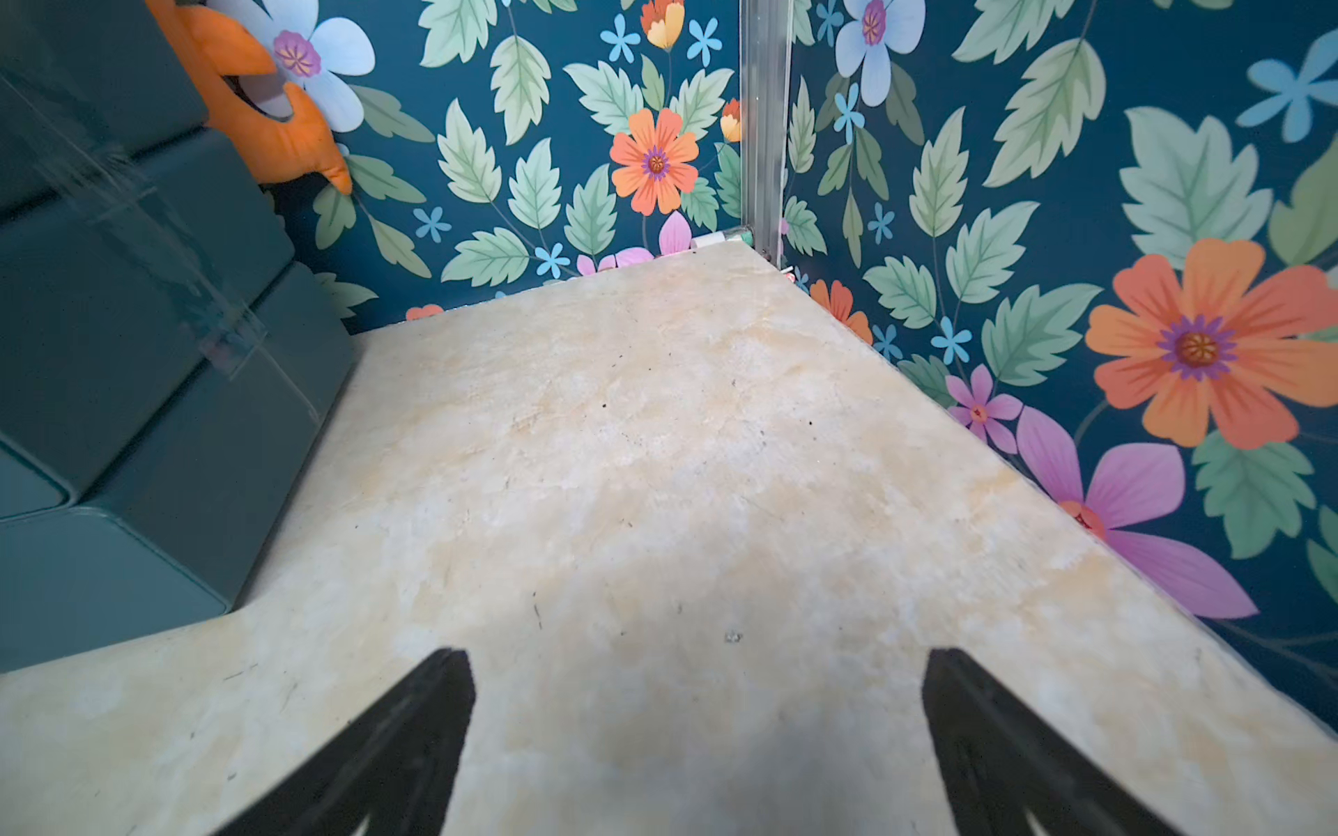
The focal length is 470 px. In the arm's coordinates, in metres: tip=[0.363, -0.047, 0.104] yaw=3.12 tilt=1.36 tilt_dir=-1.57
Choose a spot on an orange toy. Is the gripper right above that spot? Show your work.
Orange toy: pixel (286, 149)
Where the gripper would land: (719, 813)
Gap right in the picture ≈ -0.278 m
Gap up in the picture ≈ 0.307 m
Picture right, in the arm's axes = (cos(yaw), sin(yaw)) = (cos(3.12), sin(3.12)) = (-1.000, 0.022)
Picture up, in the arm's axes = (-sin(yaw), cos(yaw)) = (-0.022, -1.000)
Move = gap right · picture right + gap up · picture up = -0.278 · (-1.000, 0.022) + 0.307 · (-0.022, -1.000) = (0.271, -0.313) m
New position = tip + move = (0.363, -0.047) + (0.271, -0.313) = (0.634, -0.360) m
Distance to move = √(0.271² + (-0.313)²) = 0.414 m
Lined up (within 0.02 m)? 0.414 ≥ 0.02, so no
